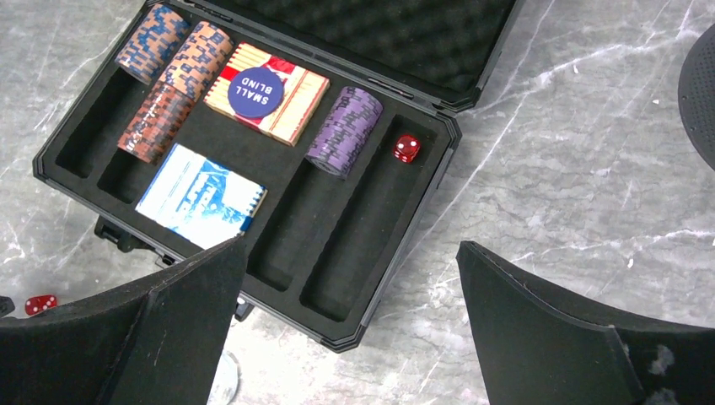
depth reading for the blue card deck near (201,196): 296 mm.
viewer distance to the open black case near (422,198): 293 mm.
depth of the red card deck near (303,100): 310 mm.
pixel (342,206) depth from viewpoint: 294 mm.
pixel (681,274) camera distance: 313 mm.
